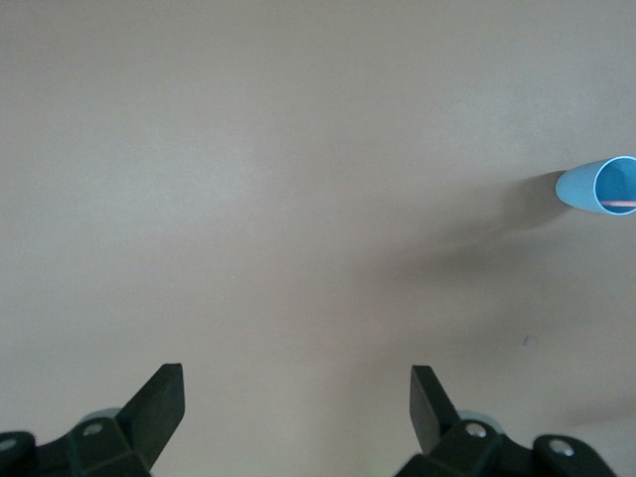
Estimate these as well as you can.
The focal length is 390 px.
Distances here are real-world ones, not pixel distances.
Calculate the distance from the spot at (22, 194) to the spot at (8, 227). About 59 millimetres.
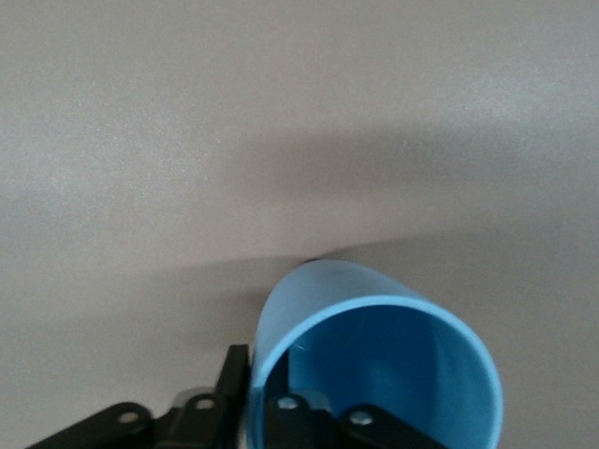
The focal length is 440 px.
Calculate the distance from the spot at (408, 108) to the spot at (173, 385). About 183 millimetres.
